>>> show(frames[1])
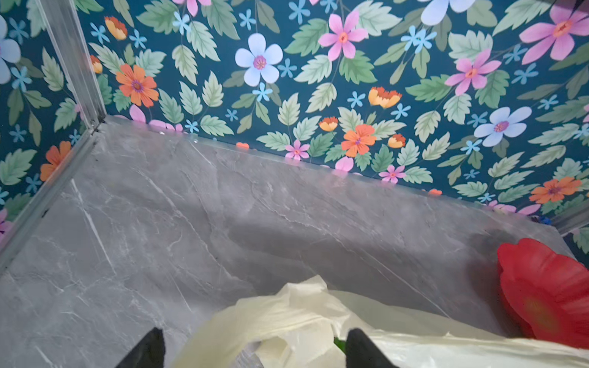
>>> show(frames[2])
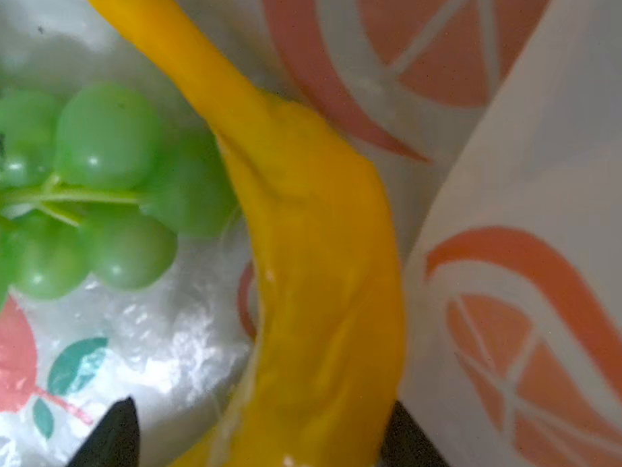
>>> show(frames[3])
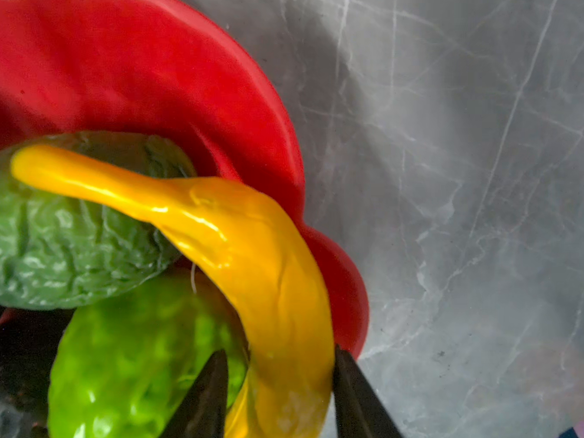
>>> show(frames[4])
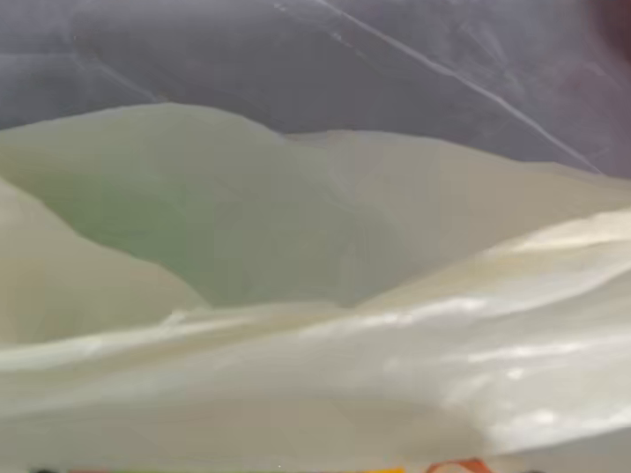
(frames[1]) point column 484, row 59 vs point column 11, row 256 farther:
point column 484, row 59
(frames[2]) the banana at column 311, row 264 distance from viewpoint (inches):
3.3
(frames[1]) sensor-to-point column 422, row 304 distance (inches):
19.1
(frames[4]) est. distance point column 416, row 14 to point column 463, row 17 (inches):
1.3
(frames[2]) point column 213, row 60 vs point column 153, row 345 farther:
point column 153, row 345
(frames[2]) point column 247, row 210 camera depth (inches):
3.3
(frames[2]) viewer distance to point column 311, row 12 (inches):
3.2
